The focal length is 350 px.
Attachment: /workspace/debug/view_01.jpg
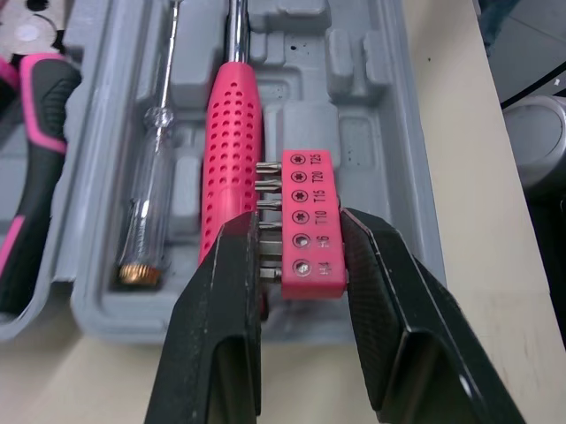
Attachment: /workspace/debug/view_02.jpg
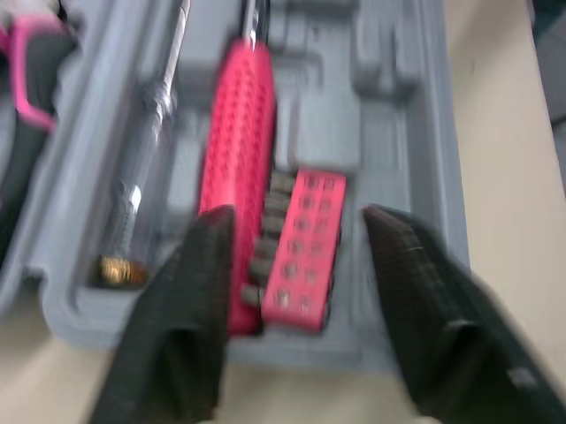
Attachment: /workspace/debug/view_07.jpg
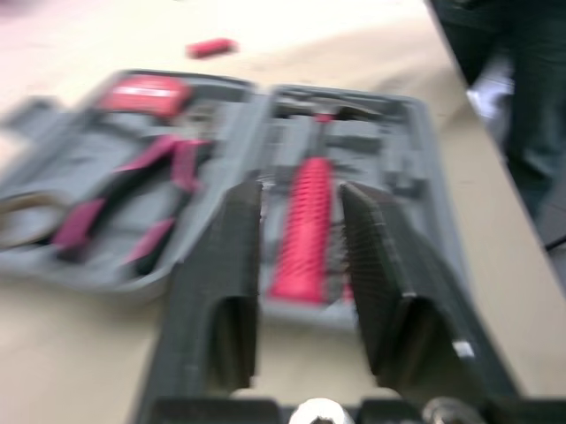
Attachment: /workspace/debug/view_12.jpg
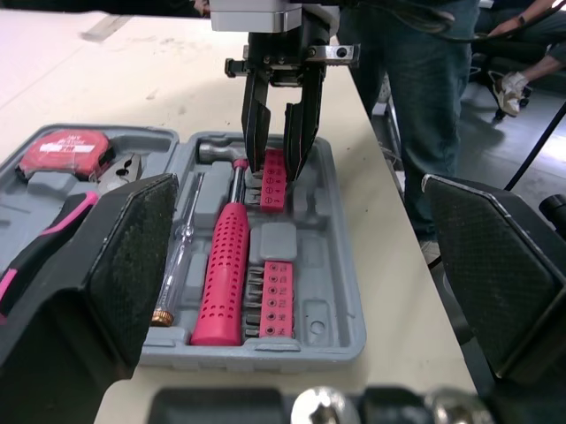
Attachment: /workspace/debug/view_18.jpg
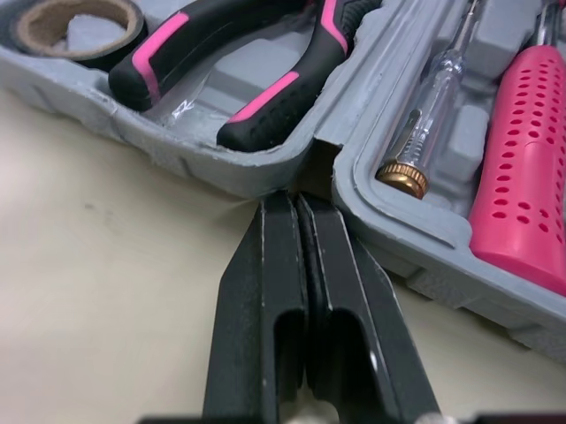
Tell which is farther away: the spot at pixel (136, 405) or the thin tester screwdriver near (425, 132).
The thin tester screwdriver near (425, 132).
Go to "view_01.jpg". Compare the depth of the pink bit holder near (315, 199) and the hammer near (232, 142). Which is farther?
The hammer.
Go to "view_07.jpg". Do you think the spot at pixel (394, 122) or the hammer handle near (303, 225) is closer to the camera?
The hammer handle near (303, 225).
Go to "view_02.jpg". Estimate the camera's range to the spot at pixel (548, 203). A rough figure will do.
13 centimeters.
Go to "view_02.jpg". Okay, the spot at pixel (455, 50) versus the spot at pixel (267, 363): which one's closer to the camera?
The spot at pixel (267, 363).
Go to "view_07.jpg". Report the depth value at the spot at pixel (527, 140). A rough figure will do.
86 centimeters.
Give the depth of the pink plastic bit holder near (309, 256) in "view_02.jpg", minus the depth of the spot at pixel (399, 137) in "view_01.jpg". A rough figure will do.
-4 centimeters.
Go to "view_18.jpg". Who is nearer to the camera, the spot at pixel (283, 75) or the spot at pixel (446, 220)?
The spot at pixel (446, 220).
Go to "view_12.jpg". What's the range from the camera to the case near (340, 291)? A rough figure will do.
19 centimeters.
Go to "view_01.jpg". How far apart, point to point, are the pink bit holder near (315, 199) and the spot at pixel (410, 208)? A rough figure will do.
4 centimeters.
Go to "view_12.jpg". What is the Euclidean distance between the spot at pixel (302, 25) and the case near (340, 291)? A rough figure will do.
15 centimeters.
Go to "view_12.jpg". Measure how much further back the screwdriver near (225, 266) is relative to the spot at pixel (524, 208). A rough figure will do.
12 centimeters.
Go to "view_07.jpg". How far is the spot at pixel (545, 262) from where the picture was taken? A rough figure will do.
18 centimeters.
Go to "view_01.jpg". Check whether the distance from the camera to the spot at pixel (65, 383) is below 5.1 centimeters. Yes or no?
No.
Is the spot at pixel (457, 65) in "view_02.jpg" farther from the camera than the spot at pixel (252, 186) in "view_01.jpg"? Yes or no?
Yes.
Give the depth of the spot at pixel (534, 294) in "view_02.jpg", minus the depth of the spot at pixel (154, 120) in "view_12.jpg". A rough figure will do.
-24 centimeters.
